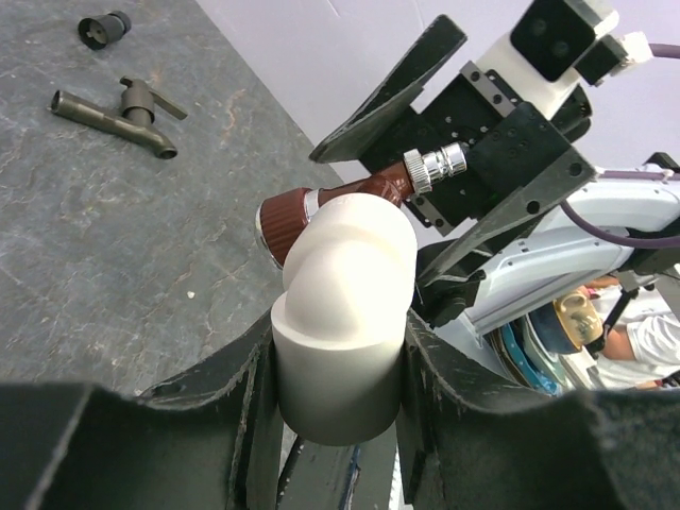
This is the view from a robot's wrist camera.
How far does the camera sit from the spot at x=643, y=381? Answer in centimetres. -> 131.7 centimetres
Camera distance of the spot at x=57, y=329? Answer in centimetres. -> 25.6 centimetres
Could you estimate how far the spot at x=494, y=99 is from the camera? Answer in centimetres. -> 25.5 centimetres
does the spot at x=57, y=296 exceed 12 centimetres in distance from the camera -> Yes
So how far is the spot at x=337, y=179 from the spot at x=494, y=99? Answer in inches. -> 20.0 inches
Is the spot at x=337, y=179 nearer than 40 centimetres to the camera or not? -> No
